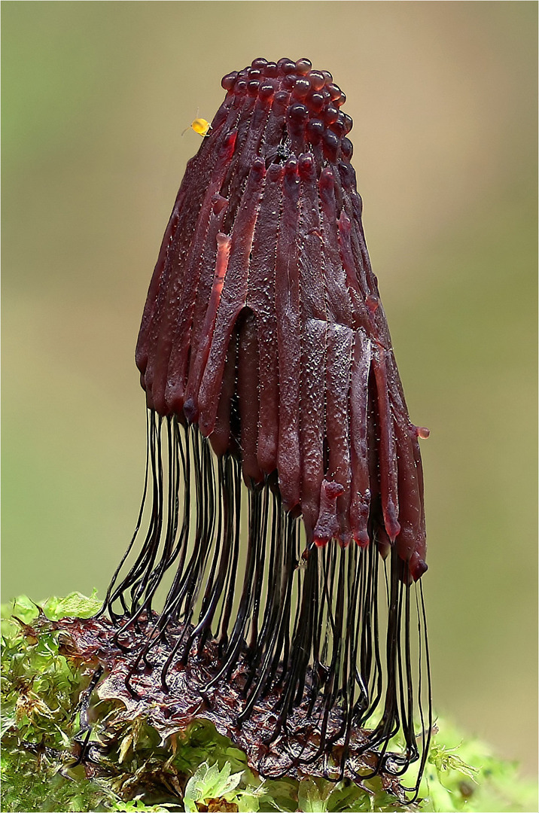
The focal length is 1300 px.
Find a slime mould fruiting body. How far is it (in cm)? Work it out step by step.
Location: (278, 457)
Opposite edges: (256, 64), (296, 770)
Size in pixels = √((296 - 256)² + (770 - 64)²) = 707 px
Actual size ≈ 1.4 cm
Depth = focal length × actual size / size in pixels = 1300 × 1.4 / 707 = 2.6 cm
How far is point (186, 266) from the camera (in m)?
0.027
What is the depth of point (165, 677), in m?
0.027
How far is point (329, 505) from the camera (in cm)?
2.5
